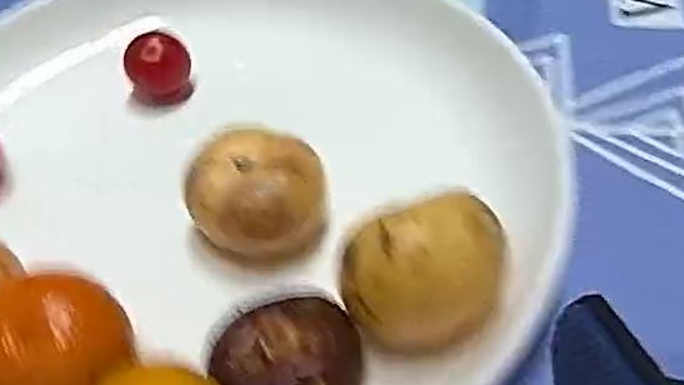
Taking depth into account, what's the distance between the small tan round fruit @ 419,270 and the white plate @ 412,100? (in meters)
0.114
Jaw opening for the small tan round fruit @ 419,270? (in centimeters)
4.3
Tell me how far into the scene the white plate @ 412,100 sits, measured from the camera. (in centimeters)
28.2
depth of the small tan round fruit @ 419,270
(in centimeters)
17.7
